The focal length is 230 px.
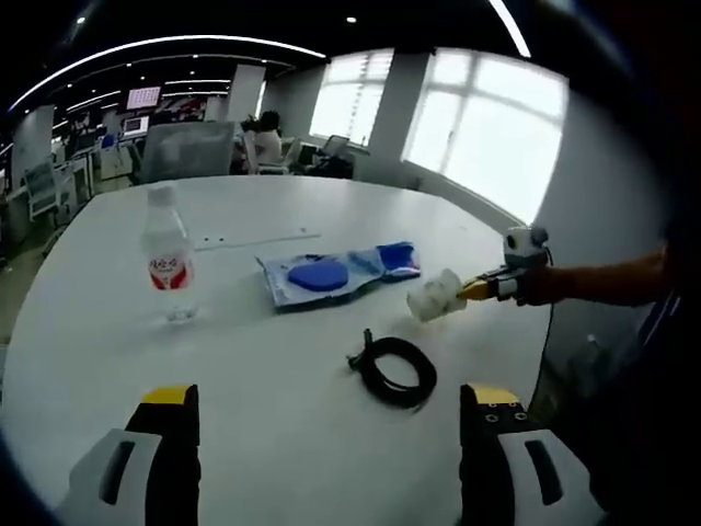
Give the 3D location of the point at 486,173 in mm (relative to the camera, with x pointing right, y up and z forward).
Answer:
(1426, 1020, 1807)

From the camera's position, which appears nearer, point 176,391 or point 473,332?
point 176,391

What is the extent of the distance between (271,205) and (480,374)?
2.130 feet

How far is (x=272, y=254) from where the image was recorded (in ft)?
1.443

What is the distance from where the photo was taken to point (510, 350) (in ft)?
1.187

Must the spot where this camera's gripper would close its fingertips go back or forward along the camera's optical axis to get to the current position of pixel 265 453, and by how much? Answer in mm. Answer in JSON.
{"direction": "forward", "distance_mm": 49}

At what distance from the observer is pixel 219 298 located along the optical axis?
32.1 cm

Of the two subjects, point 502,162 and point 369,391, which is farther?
point 502,162

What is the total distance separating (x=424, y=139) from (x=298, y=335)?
9.497ft

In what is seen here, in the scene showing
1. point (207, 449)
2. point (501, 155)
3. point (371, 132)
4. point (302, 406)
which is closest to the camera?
point (207, 449)

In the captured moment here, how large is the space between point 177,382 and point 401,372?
286 millimetres

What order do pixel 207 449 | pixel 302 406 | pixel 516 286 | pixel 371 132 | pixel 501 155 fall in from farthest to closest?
pixel 371 132, pixel 501 155, pixel 516 286, pixel 302 406, pixel 207 449

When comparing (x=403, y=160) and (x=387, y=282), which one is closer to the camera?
(x=387, y=282)

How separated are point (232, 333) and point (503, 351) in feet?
1.541

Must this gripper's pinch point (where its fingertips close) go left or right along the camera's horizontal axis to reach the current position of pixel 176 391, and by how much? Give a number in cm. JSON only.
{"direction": "left", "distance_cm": 7.4}

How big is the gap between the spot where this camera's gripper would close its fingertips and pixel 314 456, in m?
0.145

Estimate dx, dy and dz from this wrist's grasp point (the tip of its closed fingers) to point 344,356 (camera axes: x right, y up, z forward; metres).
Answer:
(0.005, -0.054, 0.168)

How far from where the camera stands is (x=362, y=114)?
292.8 cm

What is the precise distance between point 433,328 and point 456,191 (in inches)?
88.20

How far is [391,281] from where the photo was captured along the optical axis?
1.476 ft

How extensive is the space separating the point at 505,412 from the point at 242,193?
0.794 metres

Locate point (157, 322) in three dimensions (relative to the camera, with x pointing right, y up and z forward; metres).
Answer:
(-0.268, -0.066, 0.253)

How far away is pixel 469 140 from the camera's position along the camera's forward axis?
73.49 inches

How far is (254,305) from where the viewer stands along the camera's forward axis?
1.077 ft

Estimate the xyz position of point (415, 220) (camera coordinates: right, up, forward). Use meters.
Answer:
(0.260, 0.200, 0.783)

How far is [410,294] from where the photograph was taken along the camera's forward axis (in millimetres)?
360

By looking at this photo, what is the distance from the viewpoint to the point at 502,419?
0.063 m
